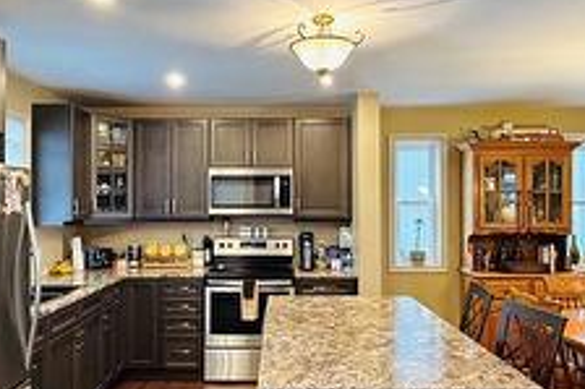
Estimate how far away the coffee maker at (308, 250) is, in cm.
597.3
